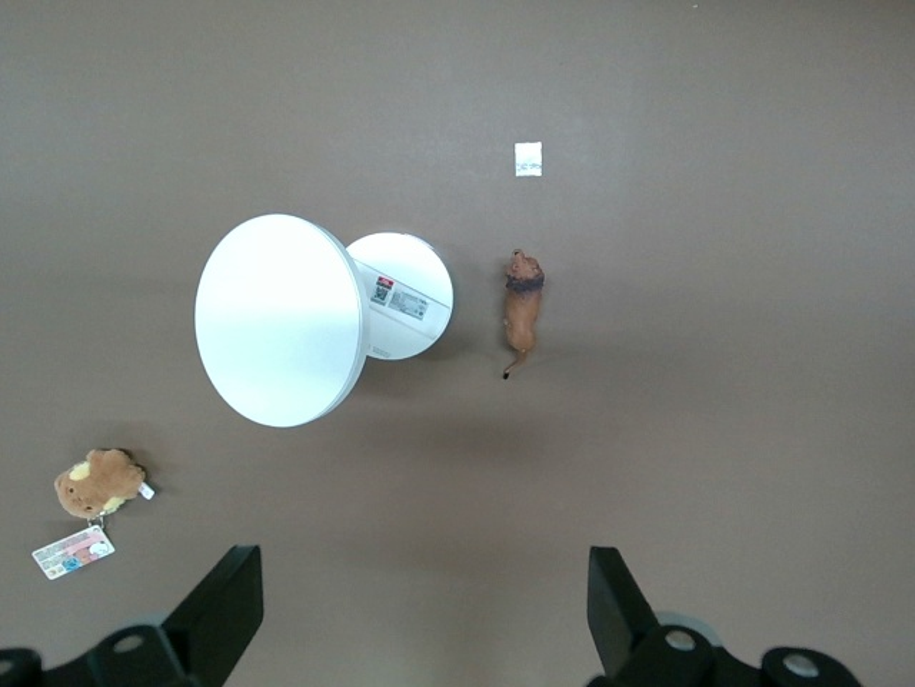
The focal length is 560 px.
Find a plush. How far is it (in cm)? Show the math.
Location: (106, 480)
Edge pixels: (83, 462), (118, 508)
Apparent span = √((118 - 83)² + (508 - 462)²) = 58 px
Physical span ≈ 5.8 cm
Distance = focal length × physical span / apparent span = 560 × 5.8 / 58 = 56.0 cm
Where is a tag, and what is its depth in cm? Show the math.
Location: (83, 547)
Edge pixels: (41, 566), (106, 537)
Apparent span = √((106 - 41)² + (566 - 537)²) = 71 px
Physical span ≈ 7.9 cm
Distance = focal length × physical span / apparent span = 560 × 7.9 / 71 = 62.3 cm
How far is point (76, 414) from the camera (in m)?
0.573
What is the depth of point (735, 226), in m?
0.524
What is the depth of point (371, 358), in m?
0.555
